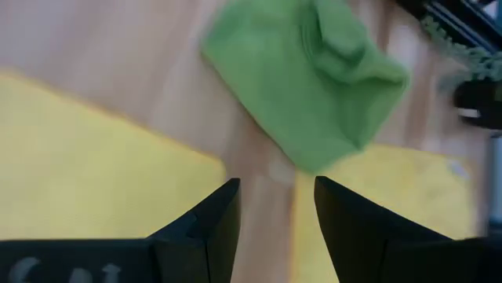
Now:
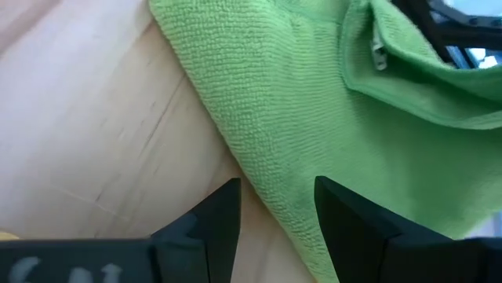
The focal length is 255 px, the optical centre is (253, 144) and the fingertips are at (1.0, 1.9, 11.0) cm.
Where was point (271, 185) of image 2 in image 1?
[268, 121]
